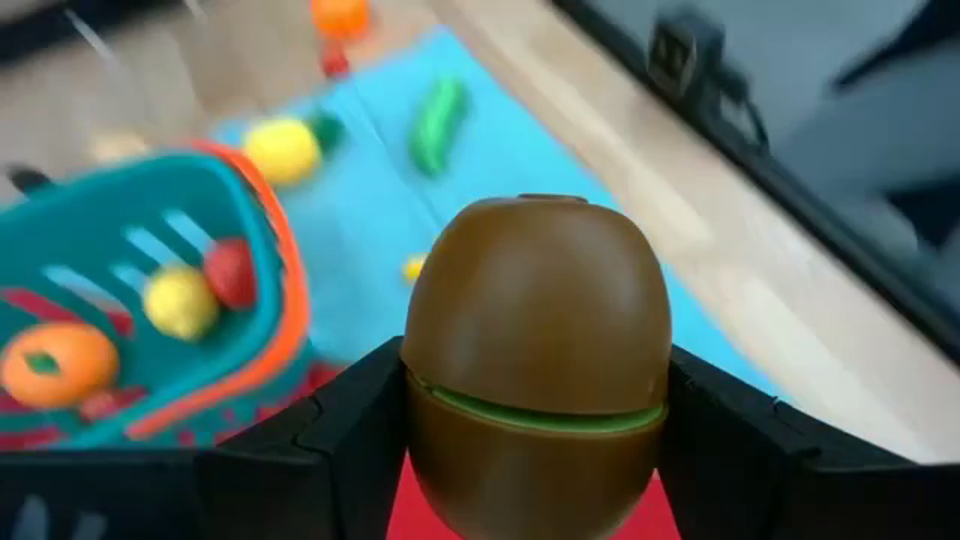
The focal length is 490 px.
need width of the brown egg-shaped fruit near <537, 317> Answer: Approx. 4.5 cm
